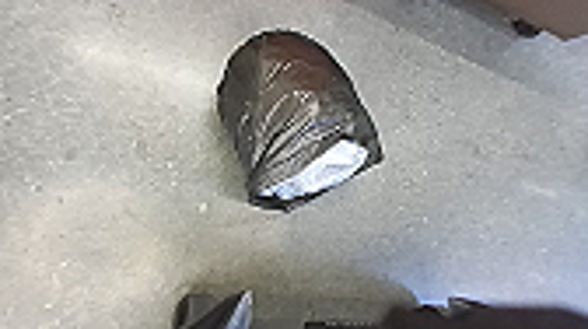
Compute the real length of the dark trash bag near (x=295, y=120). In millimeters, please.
337 millimeters

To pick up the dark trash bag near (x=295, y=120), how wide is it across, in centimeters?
22.7 centimeters

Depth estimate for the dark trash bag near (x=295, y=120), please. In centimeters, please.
52.4 centimeters

